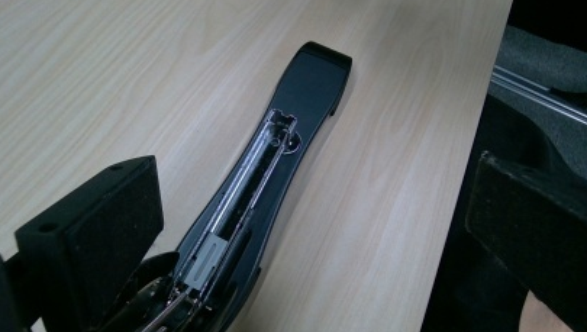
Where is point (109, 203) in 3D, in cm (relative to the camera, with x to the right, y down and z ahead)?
(-4.0, 0.8, 6.7)

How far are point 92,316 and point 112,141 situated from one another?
200mm

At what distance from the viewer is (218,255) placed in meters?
0.168

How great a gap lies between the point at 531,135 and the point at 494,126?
0.107ft

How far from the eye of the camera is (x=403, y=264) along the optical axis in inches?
8.52

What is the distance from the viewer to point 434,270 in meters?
0.217

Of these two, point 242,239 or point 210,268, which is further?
point 242,239

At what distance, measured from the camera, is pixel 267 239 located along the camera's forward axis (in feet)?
0.658

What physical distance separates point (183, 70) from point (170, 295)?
18.3cm

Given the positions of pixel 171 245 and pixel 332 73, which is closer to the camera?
pixel 171 245

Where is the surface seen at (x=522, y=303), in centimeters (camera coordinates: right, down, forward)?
(17.1, 10.3, 23.3)

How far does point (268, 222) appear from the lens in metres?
0.204

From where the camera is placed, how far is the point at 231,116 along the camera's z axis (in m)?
0.250

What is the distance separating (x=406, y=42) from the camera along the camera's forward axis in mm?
300

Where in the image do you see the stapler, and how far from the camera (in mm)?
(261, 189), 188 mm

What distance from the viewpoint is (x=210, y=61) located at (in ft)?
0.887

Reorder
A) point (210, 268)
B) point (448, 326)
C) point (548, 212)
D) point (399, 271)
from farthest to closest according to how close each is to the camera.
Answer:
point (448, 326), point (399, 271), point (210, 268), point (548, 212)

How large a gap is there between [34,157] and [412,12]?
0.353m
